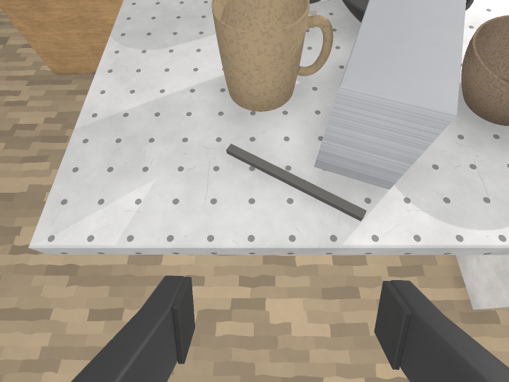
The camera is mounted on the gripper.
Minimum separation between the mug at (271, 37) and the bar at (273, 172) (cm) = 5.5 centimeters
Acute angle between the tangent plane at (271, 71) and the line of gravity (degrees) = 2 degrees
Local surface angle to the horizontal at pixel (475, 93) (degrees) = 65 degrees
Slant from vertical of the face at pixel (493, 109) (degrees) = 27 degrees
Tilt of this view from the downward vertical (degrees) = 27 degrees
